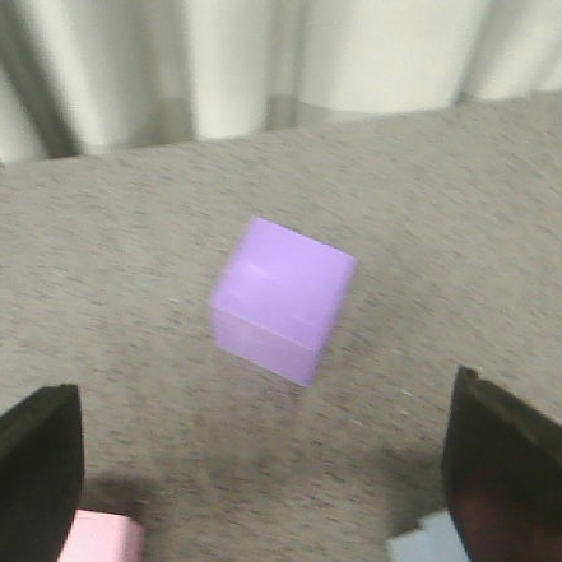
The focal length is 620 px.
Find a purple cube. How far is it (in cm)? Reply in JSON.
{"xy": [277, 300], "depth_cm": 32.0}
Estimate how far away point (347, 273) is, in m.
0.33
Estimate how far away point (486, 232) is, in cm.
41.4
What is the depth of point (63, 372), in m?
0.36
